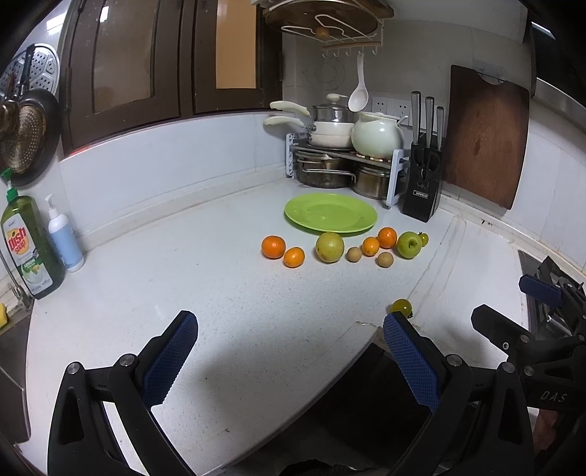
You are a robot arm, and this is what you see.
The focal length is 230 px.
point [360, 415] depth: 19.7 centimeters
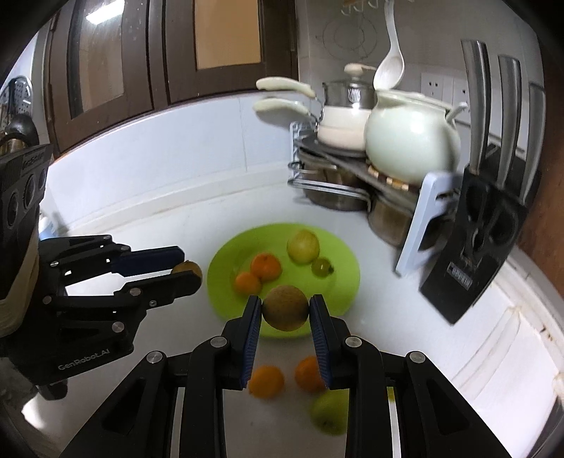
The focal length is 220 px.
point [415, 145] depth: 21.7 centimeters
